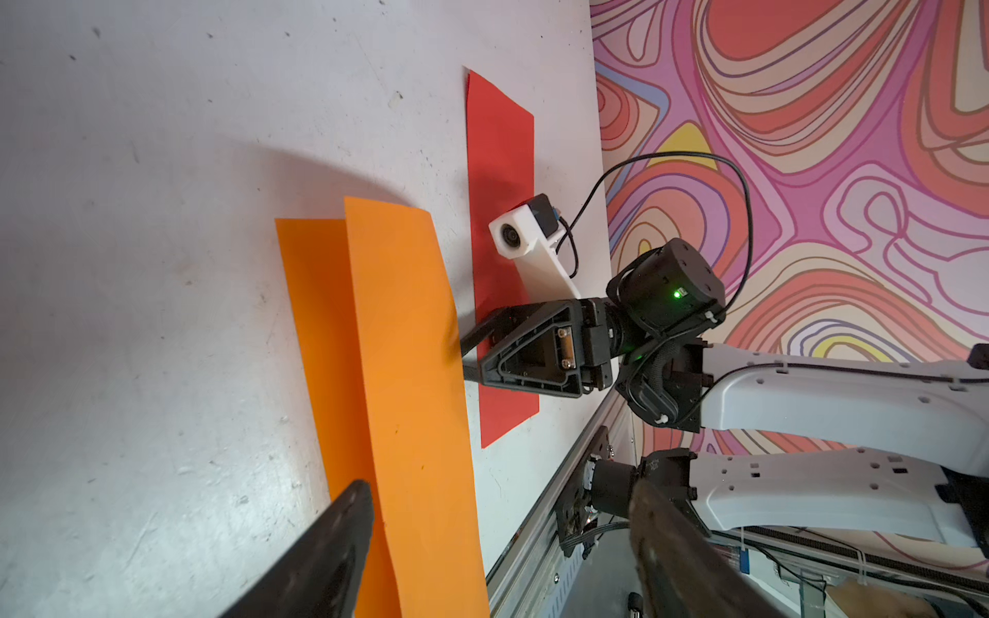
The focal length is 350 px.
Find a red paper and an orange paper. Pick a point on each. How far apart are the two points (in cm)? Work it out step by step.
Red paper: pixel (499, 123), depth ≈ 32.7 cm
Orange paper: pixel (376, 316), depth ≈ 16.5 cm
Offset in the image plane ≈ 17.7 cm
Depth offset = 32.7 - 16.5 = 16.2 cm
Distance = √(offset in the image plane² + depth offset²) = √(17.7² + 16.2²) = 24.0 cm
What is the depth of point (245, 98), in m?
0.152
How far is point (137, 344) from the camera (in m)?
0.122
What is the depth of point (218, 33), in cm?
14.4
